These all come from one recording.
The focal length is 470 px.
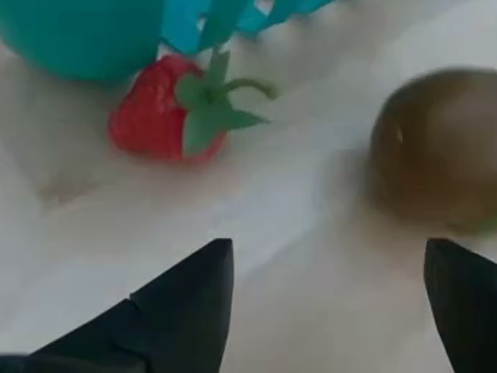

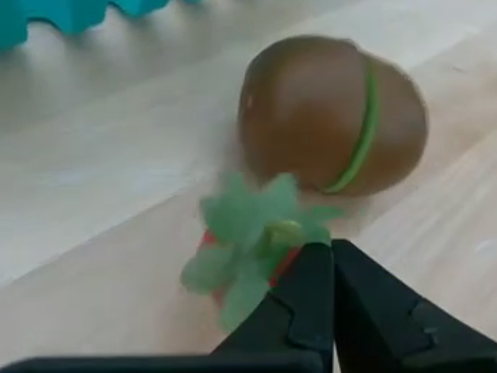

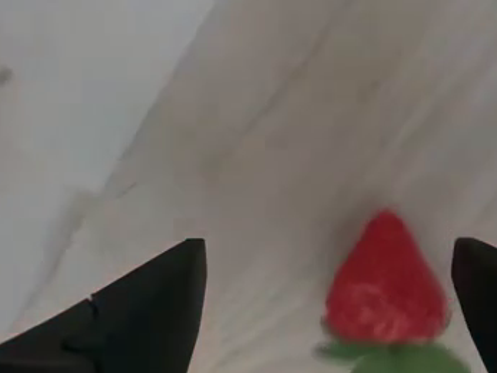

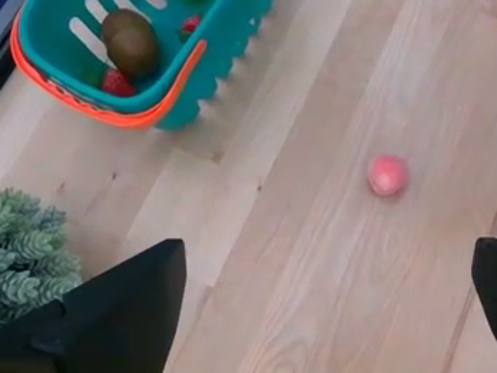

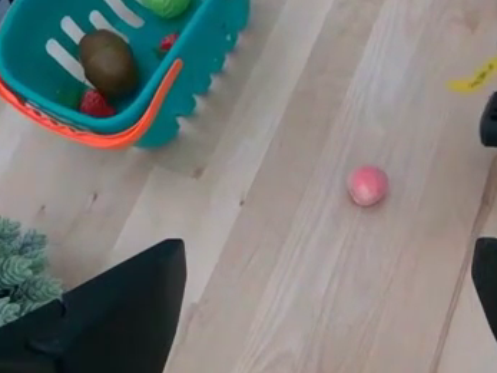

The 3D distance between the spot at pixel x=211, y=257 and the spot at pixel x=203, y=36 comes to 182 mm.
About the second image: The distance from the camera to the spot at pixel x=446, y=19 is 242 mm.
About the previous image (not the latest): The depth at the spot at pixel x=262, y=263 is 386 mm.
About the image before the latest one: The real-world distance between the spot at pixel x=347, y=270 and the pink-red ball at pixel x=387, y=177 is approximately 81 mm.
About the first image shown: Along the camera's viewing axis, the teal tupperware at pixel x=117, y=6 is 117 mm out.
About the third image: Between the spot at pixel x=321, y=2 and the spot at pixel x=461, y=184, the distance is 62 mm.
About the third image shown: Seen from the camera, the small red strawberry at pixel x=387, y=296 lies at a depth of 123 mm.
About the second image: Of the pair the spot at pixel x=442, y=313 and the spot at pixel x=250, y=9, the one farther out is the spot at pixel x=250, y=9.
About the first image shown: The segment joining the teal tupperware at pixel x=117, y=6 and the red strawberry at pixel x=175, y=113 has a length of 30 mm.
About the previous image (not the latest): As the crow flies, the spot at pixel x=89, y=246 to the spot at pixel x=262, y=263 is 157 mm.
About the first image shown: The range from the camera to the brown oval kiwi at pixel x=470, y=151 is 125 mm.
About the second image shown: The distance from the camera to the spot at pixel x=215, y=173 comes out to 170 mm.
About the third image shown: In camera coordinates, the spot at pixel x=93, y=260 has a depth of 145 mm.
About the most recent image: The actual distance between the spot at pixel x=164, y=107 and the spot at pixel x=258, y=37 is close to 140 mm.
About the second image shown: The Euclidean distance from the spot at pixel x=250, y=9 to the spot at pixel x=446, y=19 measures 111 mm.
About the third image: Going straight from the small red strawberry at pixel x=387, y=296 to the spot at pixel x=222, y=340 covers 56 mm.
